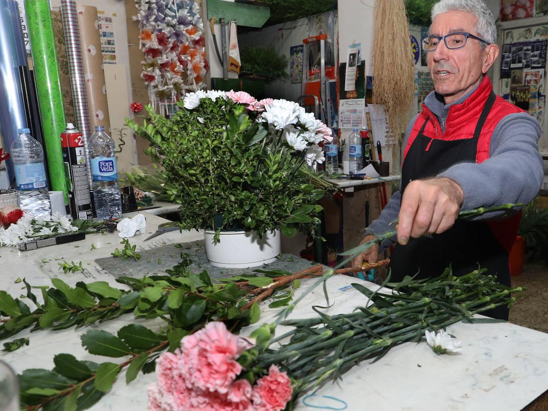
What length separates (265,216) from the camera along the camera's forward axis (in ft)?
3.59

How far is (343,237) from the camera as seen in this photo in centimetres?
390

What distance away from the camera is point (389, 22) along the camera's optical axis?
3.67 metres

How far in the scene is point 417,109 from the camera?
4638 millimetres

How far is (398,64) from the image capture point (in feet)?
12.4

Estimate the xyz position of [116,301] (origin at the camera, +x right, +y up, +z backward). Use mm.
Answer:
(-290, -176, -798)

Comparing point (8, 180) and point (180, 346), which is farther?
point (8, 180)

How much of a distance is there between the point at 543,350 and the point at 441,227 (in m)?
0.27

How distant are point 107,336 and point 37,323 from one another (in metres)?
0.32

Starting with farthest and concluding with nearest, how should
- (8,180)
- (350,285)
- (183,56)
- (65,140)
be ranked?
1. (183,56)
2. (8,180)
3. (65,140)
4. (350,285)

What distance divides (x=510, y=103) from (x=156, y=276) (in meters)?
1.43

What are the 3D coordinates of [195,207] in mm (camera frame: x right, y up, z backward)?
(-205, -5, -1147)

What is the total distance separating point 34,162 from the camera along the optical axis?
74.3 inches

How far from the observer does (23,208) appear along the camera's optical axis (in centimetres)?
179

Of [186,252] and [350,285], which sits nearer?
[350,285]

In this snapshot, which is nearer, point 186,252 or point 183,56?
point 186,252

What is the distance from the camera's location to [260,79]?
16.9 feet

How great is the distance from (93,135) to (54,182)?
286 mm

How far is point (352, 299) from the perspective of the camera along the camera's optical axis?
100cm

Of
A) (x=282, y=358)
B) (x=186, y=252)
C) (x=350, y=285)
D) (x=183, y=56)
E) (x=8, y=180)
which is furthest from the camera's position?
(x=183, y=56)

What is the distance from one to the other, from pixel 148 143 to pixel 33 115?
1372 millimetres

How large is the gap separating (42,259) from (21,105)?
1037 millimetres

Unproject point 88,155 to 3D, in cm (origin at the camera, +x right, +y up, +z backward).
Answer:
(-107, 29, -251)
